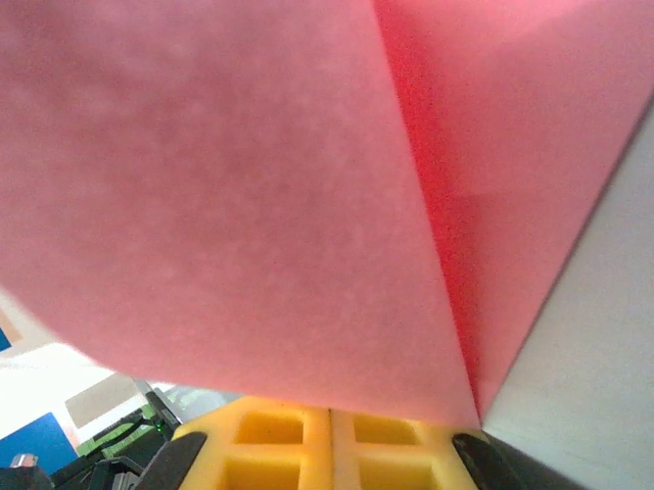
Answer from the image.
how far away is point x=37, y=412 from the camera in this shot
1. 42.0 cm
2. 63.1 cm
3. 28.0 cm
2.
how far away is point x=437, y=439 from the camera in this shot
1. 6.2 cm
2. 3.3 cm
1.
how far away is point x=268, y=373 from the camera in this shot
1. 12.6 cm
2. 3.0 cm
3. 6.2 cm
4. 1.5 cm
3.
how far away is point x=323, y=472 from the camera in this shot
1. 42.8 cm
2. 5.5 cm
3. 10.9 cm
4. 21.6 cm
2.
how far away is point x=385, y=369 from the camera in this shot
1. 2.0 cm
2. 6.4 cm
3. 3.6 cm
2.
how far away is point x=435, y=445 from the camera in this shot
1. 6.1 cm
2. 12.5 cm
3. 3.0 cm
1.
